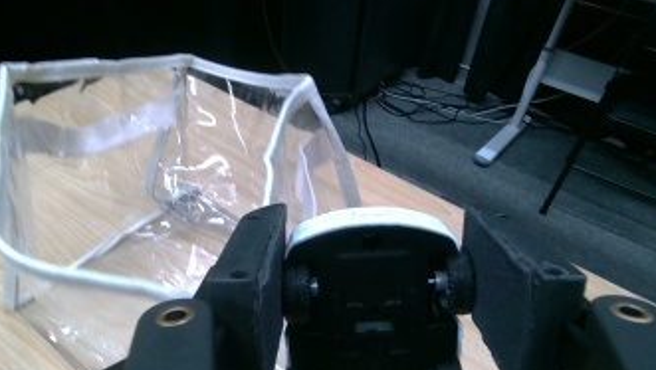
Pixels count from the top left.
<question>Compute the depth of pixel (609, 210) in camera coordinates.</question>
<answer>158.3 centimetres.</answer>
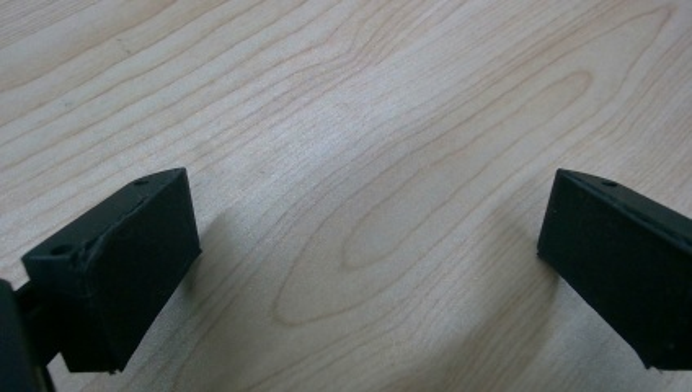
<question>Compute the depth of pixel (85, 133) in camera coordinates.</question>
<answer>10.9 centimetres.</answer>
